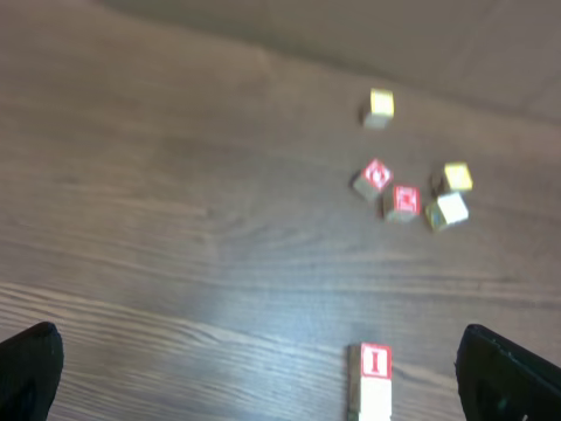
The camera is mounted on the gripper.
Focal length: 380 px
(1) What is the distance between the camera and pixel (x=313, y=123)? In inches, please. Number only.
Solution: 19.4
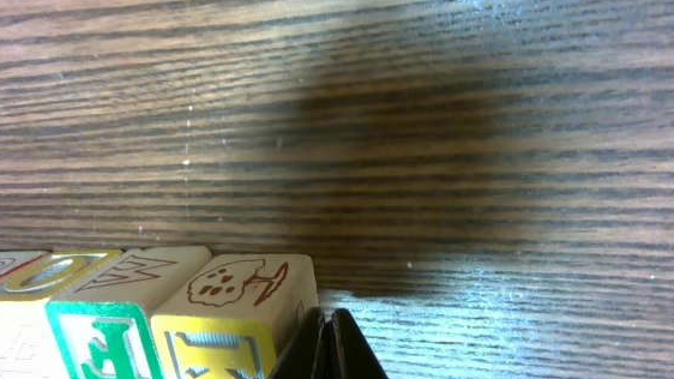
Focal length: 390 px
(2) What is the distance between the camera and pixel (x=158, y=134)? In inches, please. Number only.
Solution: 4.1
